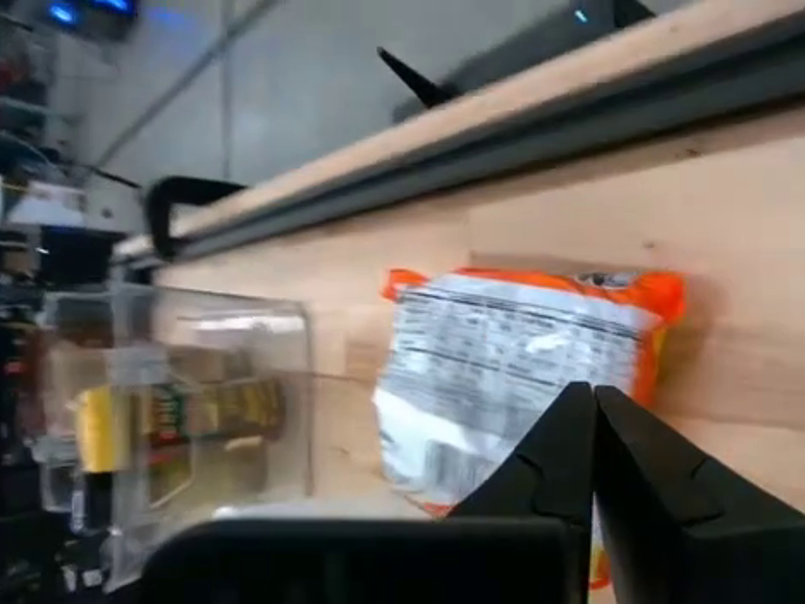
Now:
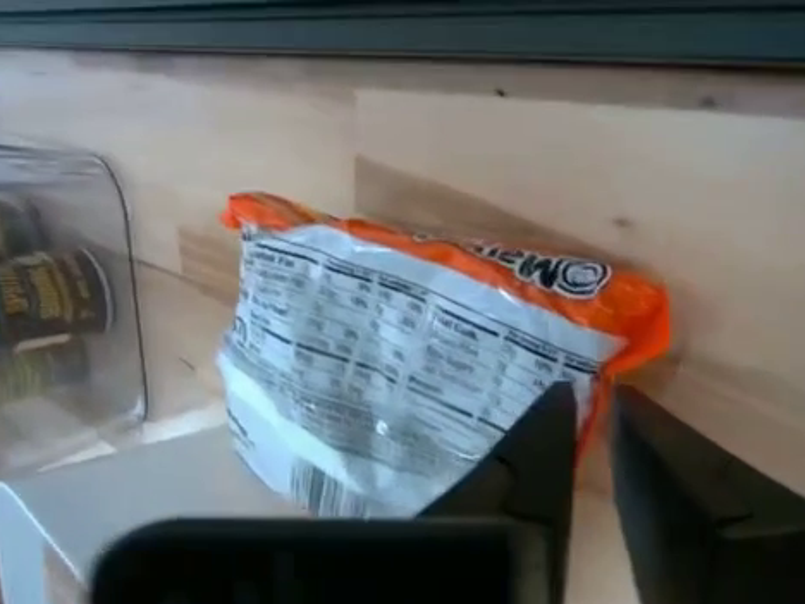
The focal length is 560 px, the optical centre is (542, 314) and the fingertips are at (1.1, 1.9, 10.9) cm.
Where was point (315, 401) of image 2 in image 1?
[443, 390]
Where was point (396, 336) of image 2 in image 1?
[498, 338]
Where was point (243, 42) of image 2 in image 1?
[397, 190]
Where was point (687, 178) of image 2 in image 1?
[687, 202]
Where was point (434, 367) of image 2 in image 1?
[525, 354]
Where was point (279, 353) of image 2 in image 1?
[419, 361]
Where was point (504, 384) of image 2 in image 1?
[574, 356]
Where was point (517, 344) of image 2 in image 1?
[581, 325]
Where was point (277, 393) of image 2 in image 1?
[417, 394]
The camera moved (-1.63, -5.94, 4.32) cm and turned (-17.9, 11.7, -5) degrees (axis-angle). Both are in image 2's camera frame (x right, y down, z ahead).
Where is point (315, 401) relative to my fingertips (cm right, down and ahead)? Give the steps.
Same point in image 1: (443, 390)
Lens distortion: small
Without the rotation = (443, 390) rotated by (17.9, -11.7, 5) degrees = (318, 197)
Disparity in y = 197 - 401 = -204 px
Pixels from centre = 197 - 314 = -117 px
Depth = (focal length × move down - pixels from centre × move ahead) / disparity = (560 × (-5.94) - (-117) × 4.32) / (-204) = (-3326.4 - (-505.44)) / (-204) = -2820.96 / (-204) = 13.8 cm
Right of the camera = (x - centre x) × depth / focal length = (315 - 542) × 13.8 / 560 = -5.6 cm
Down from the camera = (y - centre y) × depth / focal length = (401 - 314) × 13.8 / 560 = 2.1 cm
Offset = (right, down, depth) - fingertips = (-5.6, 2.1, 13.8) - (1.1, 1.9, 10.9) = (-6.7, 0.2, 2.9) cm
Between the fingers? no
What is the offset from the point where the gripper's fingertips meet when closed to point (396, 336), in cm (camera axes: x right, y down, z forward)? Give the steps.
Same point in image 1: (498, 338)
Lens distortion: small
Without the rotation = (498, 338) rotated by (17.9, -11.7, 5) degrees = (380, 147)
Disparity in y = 147 - 336 = -189 px
Pixels from centre = 147 - 314 = -167 px
Depth = (focal length × move down - pixels from centre × move ahead) / disparity = (560 × (-5.94) - (-167) × 4.32) / (-189) = (-3326.4 - (-721.44)) / (-189) = -2604.96 / (-189) = 13.8 cm
Right of the camera = (x - centre x) × depth / focal length = (396 - 542) × 13.8 / 560 = -3.6 cm
Down from the camera = (y - centre y) × depth / focal length = (336 - 314) × 13.8 / 560 = 0.5 cm
Offset = (right, down, depth) - fingertips = (-3.6, 0.5, 13.8) - (1.1, 1.9, 10.9) = (-4.7, -1.4, 2.9) cm
Between the fingers? no
